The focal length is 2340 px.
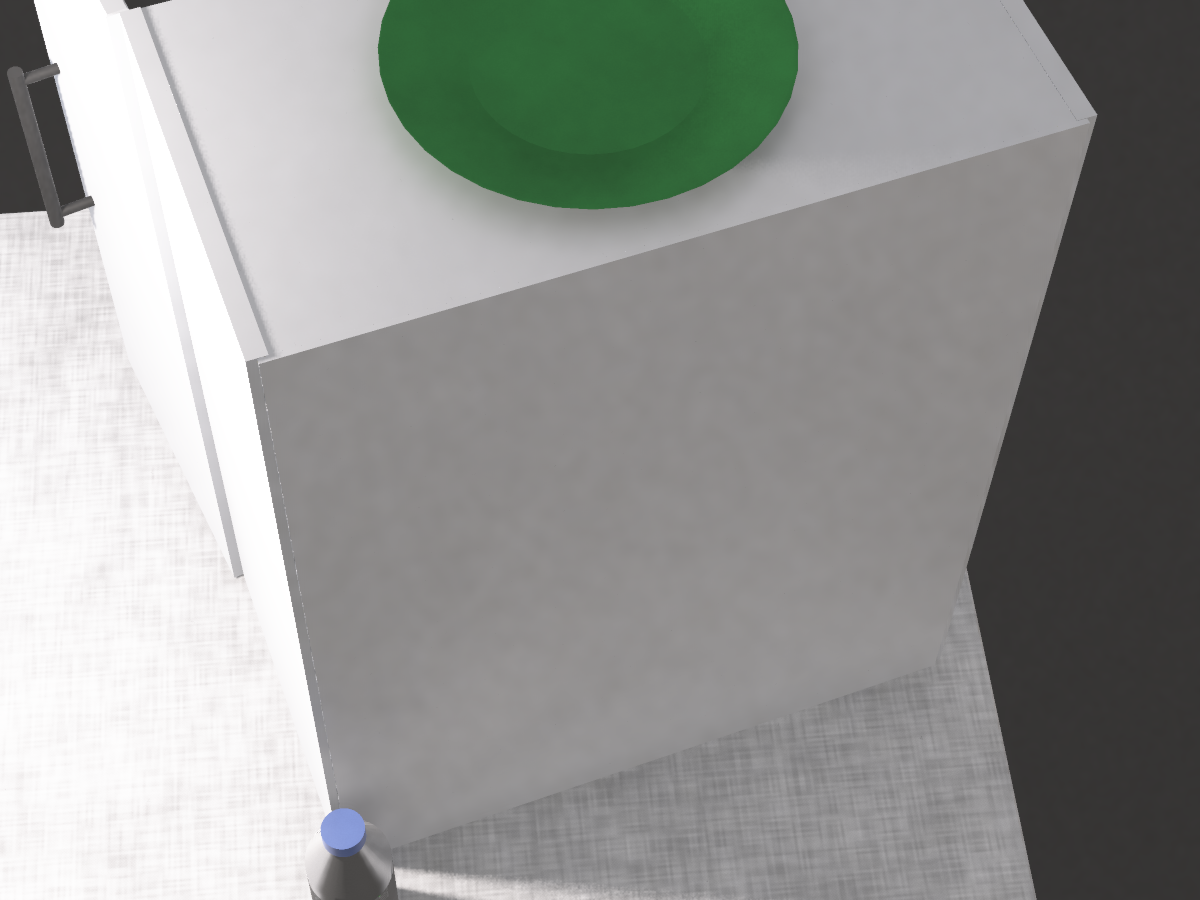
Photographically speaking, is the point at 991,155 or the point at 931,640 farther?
the point at 931,640

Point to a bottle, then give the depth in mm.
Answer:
[350,860], 1584 mm

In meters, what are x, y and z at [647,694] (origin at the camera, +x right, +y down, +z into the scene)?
(0.034, 0.177, 1.687)

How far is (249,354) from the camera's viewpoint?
120.4cm

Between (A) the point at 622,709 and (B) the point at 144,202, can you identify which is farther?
(A) the point at 622,709

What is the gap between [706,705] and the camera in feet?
5.71

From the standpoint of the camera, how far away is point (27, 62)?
3.31 m

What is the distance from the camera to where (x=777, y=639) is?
66.63 inches

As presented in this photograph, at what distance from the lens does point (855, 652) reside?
5.776 feet

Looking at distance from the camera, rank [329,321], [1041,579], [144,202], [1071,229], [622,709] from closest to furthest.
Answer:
1. [329,321]
2. [144,202]
3. [622,709]
4. [1041,579]
5. [1071,229]

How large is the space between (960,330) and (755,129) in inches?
9.18

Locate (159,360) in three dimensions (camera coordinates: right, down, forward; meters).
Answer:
(-0.332, -0.067, 1.761)

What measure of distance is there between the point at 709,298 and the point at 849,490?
0.944 feet

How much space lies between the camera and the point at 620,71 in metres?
1.31

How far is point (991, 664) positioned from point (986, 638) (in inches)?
1.40

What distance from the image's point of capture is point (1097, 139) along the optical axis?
3.27m

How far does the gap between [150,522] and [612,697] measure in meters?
0.45

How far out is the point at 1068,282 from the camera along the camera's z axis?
3127 mm
